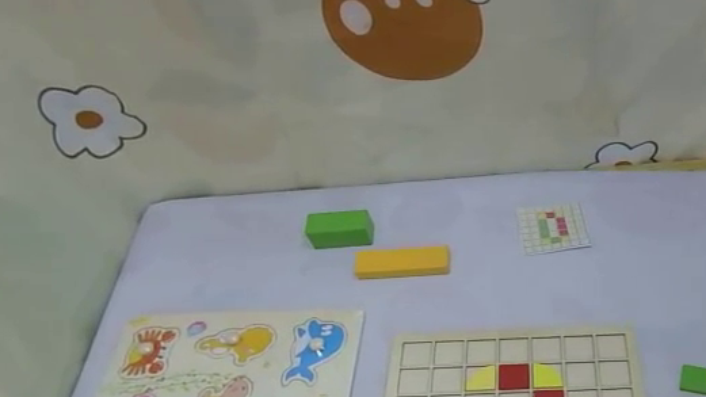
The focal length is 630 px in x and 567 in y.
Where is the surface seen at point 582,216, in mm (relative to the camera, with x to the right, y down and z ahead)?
(231, 16, 629)

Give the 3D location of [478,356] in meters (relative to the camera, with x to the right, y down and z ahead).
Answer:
(0.105, 0.153, 0.541)

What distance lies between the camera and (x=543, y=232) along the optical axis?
0.626m

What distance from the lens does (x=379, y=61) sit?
611 millimetres

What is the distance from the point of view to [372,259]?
64.3 centimetres

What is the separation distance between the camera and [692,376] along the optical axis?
1.526 feet

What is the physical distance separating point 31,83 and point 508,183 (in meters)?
0.434

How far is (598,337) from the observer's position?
51.9cm

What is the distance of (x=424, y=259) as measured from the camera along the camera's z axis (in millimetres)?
634

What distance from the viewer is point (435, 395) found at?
1.726 ft

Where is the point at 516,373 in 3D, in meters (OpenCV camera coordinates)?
(0.134, 0.166, 0.519)

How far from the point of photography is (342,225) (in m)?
0.671

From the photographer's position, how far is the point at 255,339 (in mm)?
618
